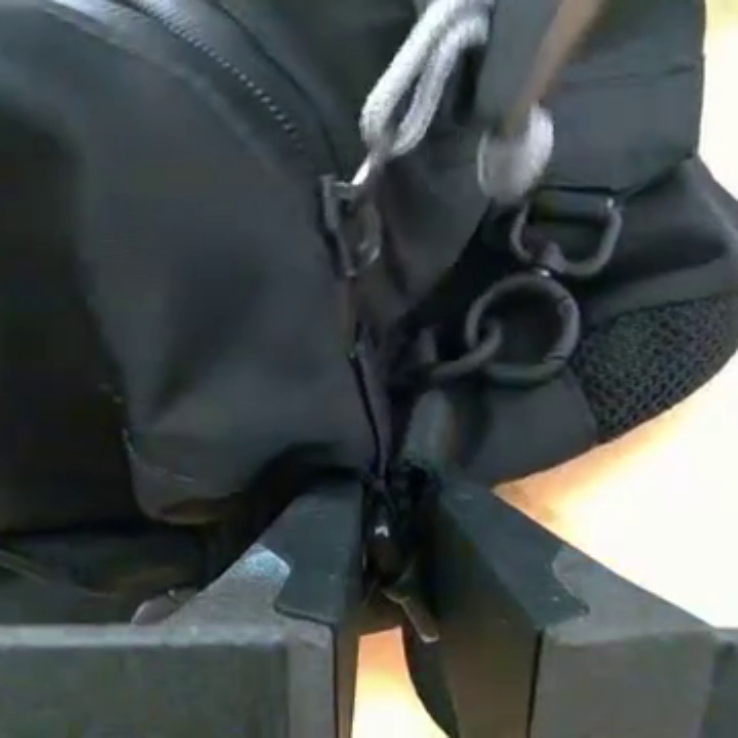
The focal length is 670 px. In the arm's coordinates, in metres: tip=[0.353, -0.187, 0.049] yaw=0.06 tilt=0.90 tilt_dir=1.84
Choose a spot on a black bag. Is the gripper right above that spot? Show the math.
Black bag: pixel (37, 329)
Spot straight below the gripper: (394, 490)
Offset right in the picture ≈ -0.043 m
Offset up in the picture ≈ 0.014 m
Picture right, in the arm's axes = (cos(yaw), sin(yaw)) = (cos(0.06), sin(0.06)) = (0.998, 0.060)
Picture up, in the arm's axes = (-sin(yaw), cos(yaw)) = (-0.060, 0.998)
Move = offset right × picture right + offset up × picture up = -0.043 × (0.998, 0.060) + 0.014 × (-0.060, 0.998) = (-0.044, 0.011) m
Goal = tip + move = (0.353, -0.187) + (-0.044, 0.011) = (0.309, -0.176) m
Distance to move = √((-0.044)² + 0.011²) = 0.045 m
Lined up (within 0.02 m)? 0.045 ≥ 0.02, so no
